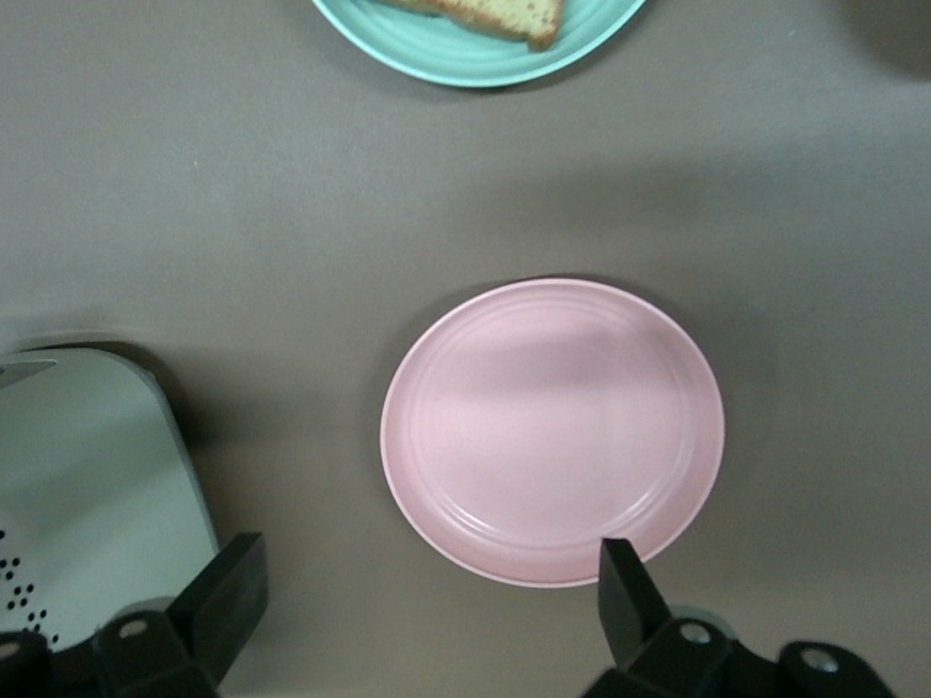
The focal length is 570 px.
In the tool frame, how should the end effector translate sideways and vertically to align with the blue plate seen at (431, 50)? You'd move 9 millimeters left and 205 millimeters up.
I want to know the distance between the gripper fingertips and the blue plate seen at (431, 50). My estimate: 246 millimeters.
